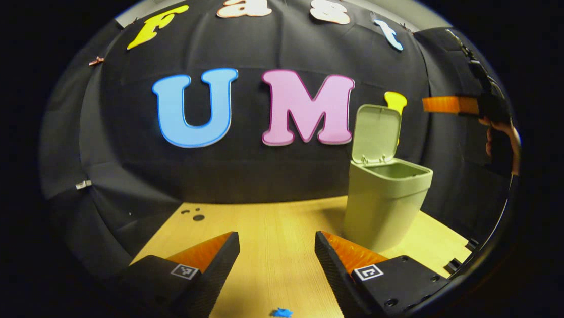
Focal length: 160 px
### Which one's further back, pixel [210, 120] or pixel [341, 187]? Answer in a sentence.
Pixel [341, 187] is more distant.

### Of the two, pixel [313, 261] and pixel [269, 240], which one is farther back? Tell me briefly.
pixel [269, 240]

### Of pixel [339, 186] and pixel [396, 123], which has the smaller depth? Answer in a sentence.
Pixel [396, 123] is closer.

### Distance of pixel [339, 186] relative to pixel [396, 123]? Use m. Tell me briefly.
Roughly 0.399 m in a straight line.

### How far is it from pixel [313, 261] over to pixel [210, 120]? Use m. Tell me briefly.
approx 0.602 m

